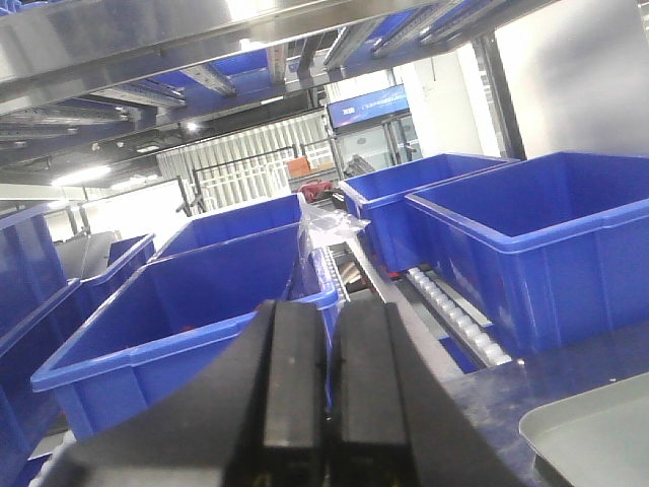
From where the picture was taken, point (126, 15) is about 20.7 inches away.
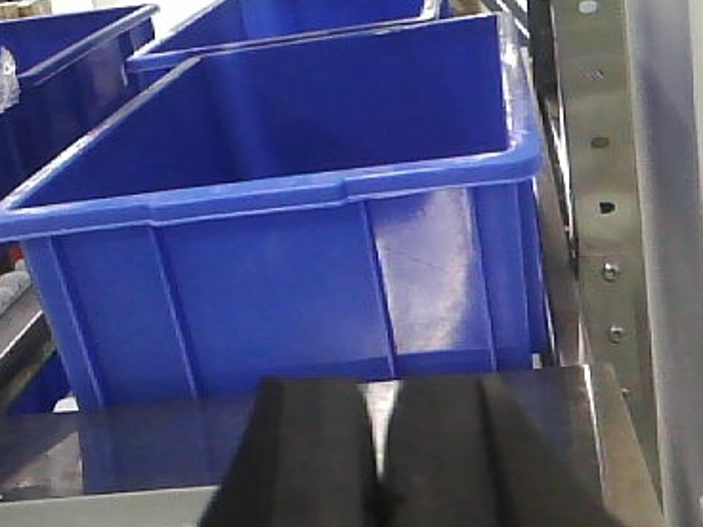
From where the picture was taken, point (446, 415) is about 4.0 inches away.
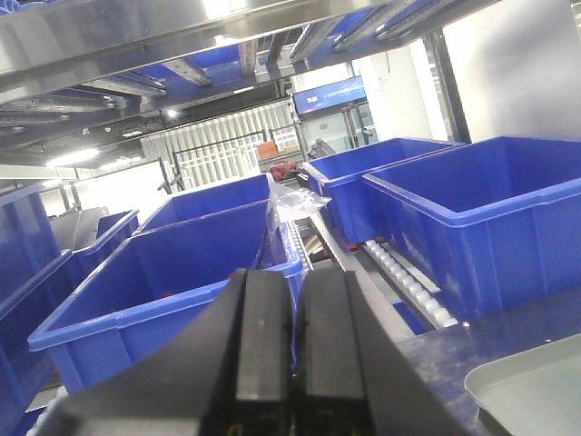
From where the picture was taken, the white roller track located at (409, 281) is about 32.5 inches away.
